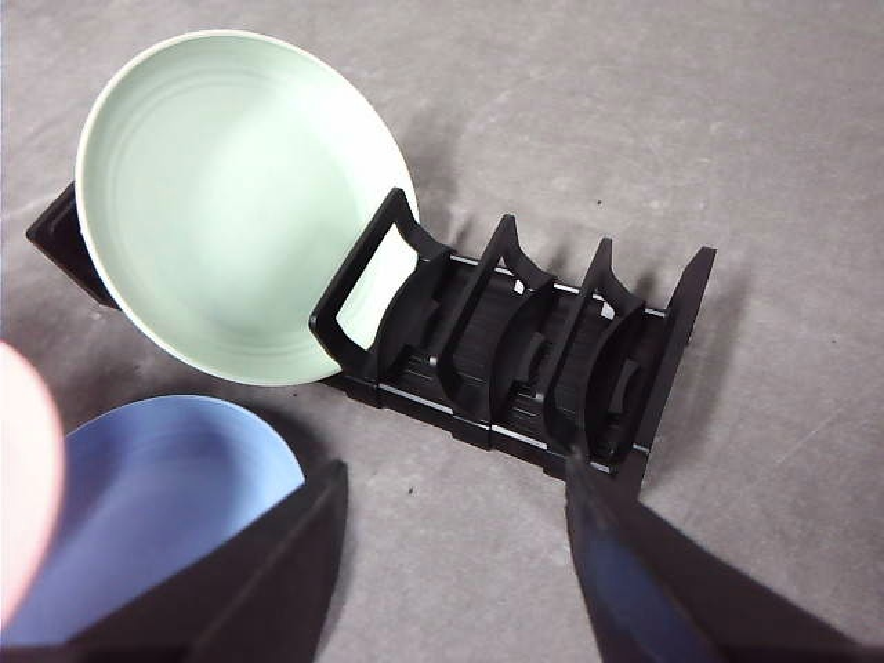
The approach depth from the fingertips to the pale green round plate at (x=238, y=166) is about 273 mm.
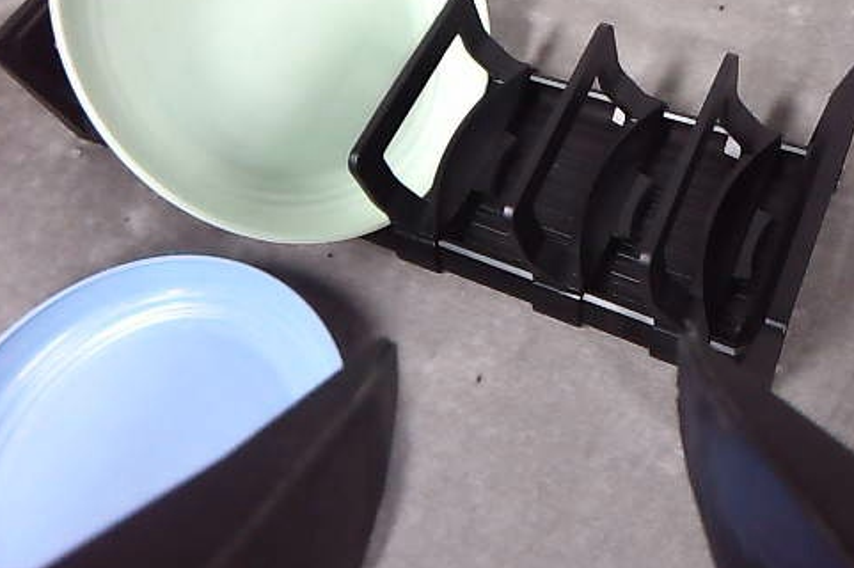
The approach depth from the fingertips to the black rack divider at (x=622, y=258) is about 216 mm.
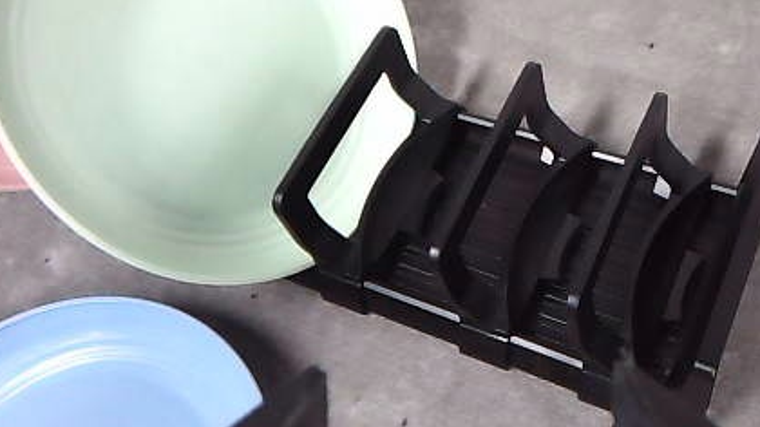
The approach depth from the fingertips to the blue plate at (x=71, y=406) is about 213 mm.
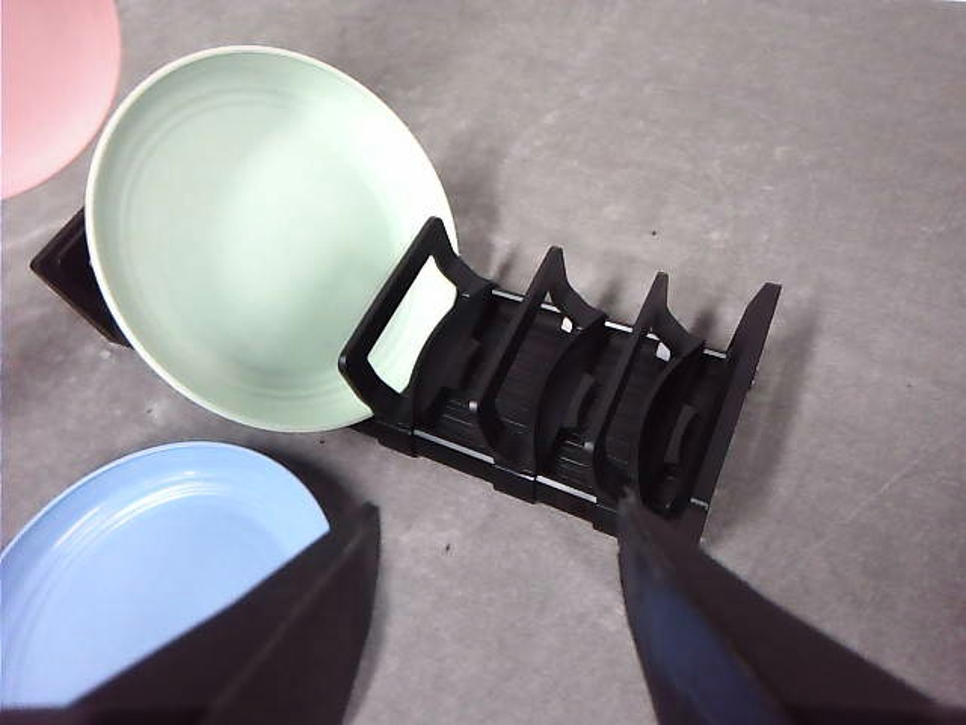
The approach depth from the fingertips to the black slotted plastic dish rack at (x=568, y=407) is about 232 mm.
